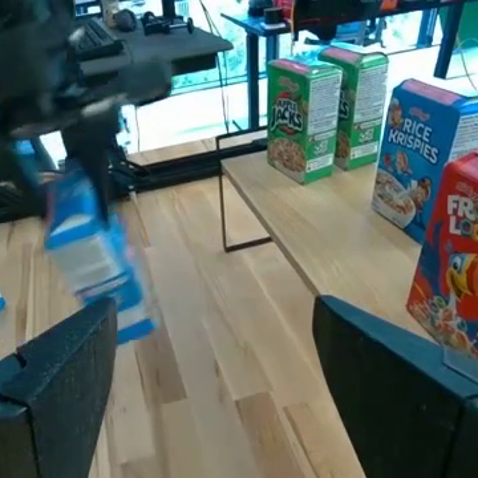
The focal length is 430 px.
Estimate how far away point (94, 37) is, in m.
1.188
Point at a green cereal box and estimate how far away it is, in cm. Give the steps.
Position in the image: (306, 80)
Edge pixels: (299, 182), (305, 60)
Size in pixels = sqrt((305 - 299)**2 + (182 - 60)**2) = 122 px
True size ~ 12.8 cm
Distance = focal length * true size / size in pixels = 430 * 12.8 / 122 = 45.1 cm
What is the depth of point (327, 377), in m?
0.097
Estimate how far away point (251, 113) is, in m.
3.036
